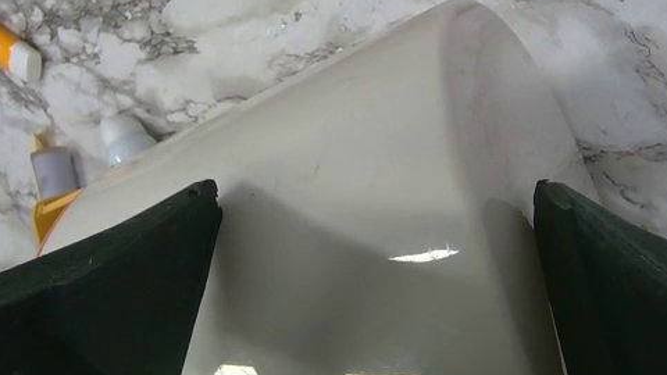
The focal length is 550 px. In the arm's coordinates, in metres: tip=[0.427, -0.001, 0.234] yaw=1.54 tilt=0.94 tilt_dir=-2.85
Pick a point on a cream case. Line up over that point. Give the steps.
Cream case: pixel (399, 246)
Going straight down, the gripper lands at: (381, 196)
Offset right in the picture ≈ 0.011 m
Offset up in the picture ≈ -0.011 m
Picture right, in the arm's axes = (cos(yaw), sin(yaw)) = (cos(1.54), sin(1.54)) = (0.031, 1.000)
Picture up, in the arm's axes = (-sin(yaw), cos(yaw)) = (-1.000, 0.031)
Move = offset right × picture right + offset up × picture up = 0.011 × (0.031, 1.000) + (-0.011) × (-1.000, 0.031) = (0.011, 0.011) m
Target = tip + move = (0.427, -0.001) + (0.011, 0.011) = (0.438, 0.010) m
Distance to move = √(0.011² + 0.011²) = 0.016 m
Lined up before the move (within 0.02 m)? 0.016 < 0.02, so yes
